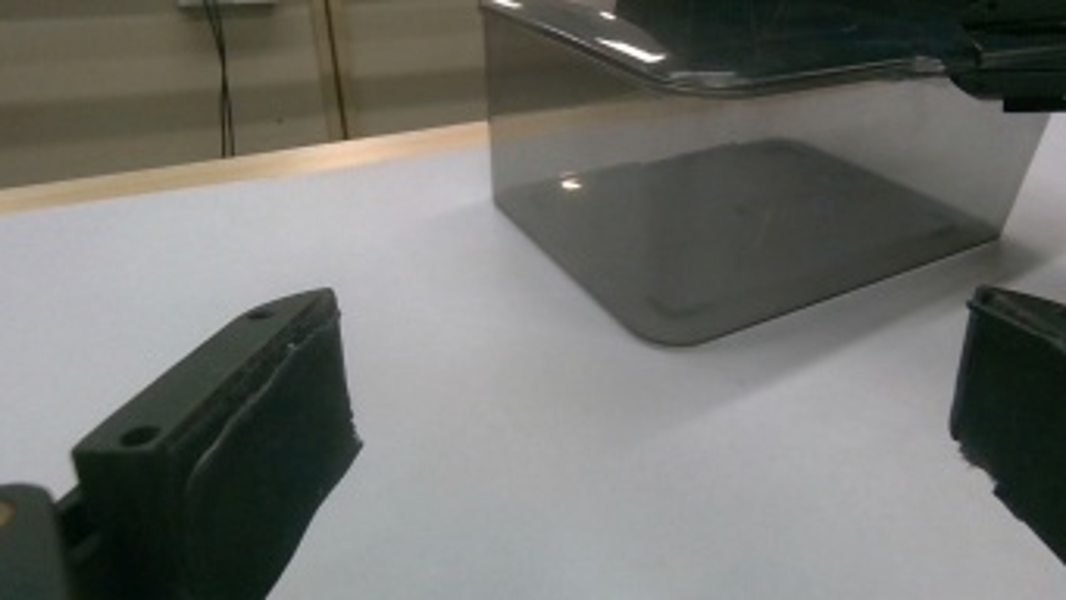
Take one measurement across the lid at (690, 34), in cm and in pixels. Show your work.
Actual span ≈ 16.4 cm
Endpoints: (542, 34), (961, 34)
Apparent span = 961 − 542 = 419 px
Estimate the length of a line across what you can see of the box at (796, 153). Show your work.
Actual span ≈ 25.5 cm
Endpoints: (490, 169), (1037, 141)
Apparent span = √((1037 − 490)² + (169 − 141)²) = 548 px
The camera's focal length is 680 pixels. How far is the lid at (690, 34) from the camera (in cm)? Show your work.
Distance from the camera = focal length × actual span / apparent span = 680 × 16.4 / 419 = 26.6 cm
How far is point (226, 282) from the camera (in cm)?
28.2
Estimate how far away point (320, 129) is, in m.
1.451
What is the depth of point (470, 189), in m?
0.368
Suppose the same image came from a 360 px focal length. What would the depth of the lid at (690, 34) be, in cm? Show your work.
Distance from the camera = focal length × actual span / apparent span = 360 × 16.4 / 419 = 14.1 cm
